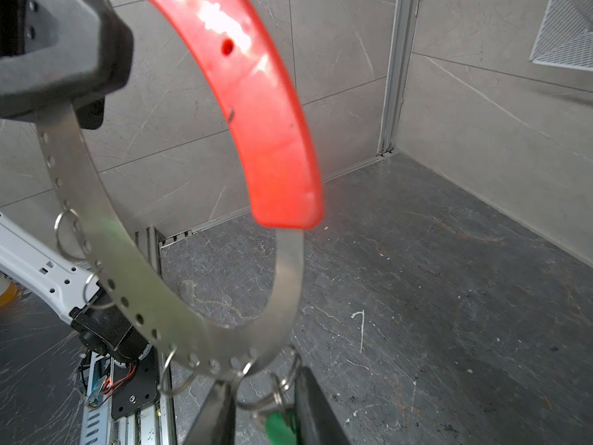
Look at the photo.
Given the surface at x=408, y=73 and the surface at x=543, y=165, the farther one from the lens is the surface at x=408, y=73.
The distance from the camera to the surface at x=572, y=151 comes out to 51.0 cm.
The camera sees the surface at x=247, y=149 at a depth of 6.2 cm.
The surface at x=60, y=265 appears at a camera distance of 34.0 cm.
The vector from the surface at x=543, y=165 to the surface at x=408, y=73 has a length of 36.5 cm.
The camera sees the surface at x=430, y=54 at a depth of 67.8 cm.
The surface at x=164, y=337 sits 8.9 cm from the camera.
